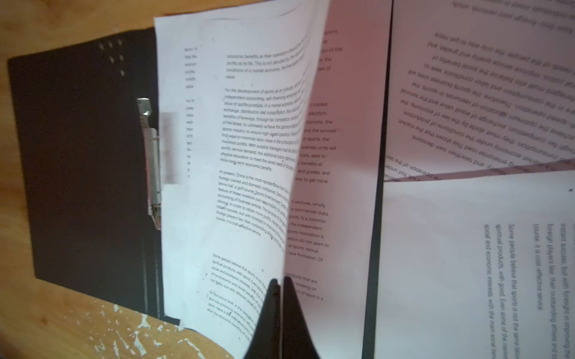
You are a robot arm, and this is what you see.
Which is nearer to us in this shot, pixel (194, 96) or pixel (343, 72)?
Pixel (343, 72)
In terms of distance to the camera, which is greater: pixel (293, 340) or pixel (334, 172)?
Pixel (334, 172)
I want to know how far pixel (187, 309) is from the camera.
22.7 cm
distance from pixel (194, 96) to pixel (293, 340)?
20.3 cm
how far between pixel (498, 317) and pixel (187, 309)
27.6 cm
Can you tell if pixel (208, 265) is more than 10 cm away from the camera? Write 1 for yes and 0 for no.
1
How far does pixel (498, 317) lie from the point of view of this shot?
14.1 cm
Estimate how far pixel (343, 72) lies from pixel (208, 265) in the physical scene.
21.5 cm
